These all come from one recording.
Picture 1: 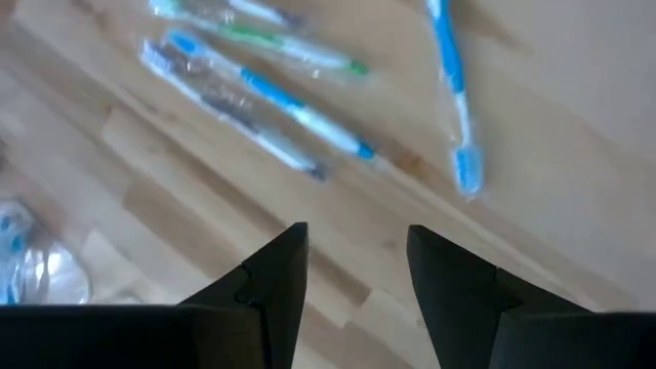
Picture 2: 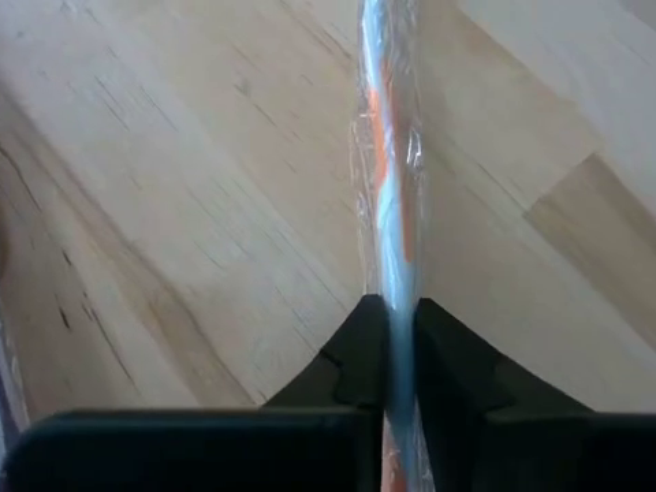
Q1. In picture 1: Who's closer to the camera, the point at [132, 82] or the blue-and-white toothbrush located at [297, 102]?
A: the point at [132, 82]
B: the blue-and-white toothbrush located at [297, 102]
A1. B

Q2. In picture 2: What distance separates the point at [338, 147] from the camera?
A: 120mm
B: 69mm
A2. A

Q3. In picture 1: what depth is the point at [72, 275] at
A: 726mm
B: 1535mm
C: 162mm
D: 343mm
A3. D

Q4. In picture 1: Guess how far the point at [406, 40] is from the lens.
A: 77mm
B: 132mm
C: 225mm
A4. C

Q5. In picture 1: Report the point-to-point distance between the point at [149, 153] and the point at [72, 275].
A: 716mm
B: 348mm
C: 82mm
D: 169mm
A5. D

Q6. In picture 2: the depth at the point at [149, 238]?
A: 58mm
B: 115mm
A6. B

